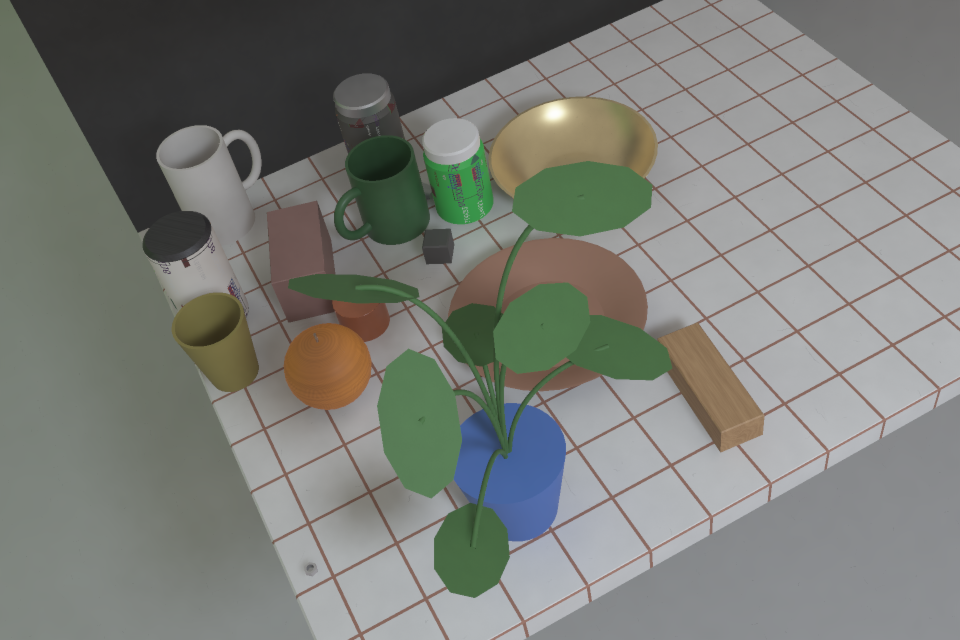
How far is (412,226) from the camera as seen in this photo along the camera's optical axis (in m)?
1.112

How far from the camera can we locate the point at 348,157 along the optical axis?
1088 millimetres

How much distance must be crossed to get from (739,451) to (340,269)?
0.448m

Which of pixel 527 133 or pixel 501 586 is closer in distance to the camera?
pixel 501 586

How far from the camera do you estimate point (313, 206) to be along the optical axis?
109.1 cm

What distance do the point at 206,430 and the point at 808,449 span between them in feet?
4.236

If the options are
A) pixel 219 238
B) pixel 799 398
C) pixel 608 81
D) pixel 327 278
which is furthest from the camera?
pixel 608 81

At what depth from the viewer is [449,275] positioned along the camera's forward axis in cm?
108.4

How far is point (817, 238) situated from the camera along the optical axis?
1043mm

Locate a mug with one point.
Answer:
[210,178]

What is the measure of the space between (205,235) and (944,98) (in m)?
1.749

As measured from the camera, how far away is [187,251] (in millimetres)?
985

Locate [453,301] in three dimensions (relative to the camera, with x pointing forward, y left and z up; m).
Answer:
(1.029, 0.025, 0.018)

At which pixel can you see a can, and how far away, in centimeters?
[190,258], 98.8 centimeters

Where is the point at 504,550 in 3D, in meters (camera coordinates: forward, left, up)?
(0.728, -0.017, -0.156)

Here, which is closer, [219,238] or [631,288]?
[631,288]

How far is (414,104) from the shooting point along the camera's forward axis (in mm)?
1477

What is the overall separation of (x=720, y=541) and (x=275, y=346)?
87.7cm

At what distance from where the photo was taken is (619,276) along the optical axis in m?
1.026
